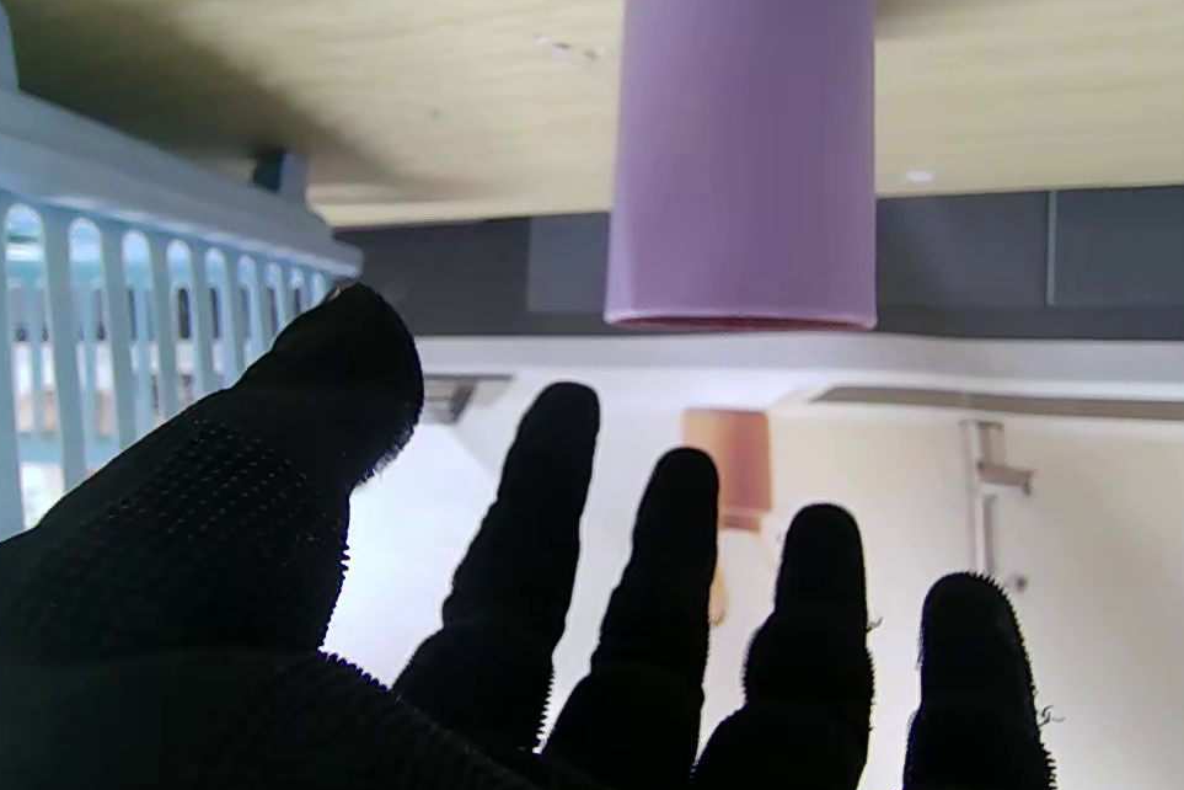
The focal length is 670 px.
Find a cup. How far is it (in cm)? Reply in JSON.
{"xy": [740, 126], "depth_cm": 14.5}
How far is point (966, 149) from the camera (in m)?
0.335
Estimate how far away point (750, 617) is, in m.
0.488
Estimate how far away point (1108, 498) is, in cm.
40.2
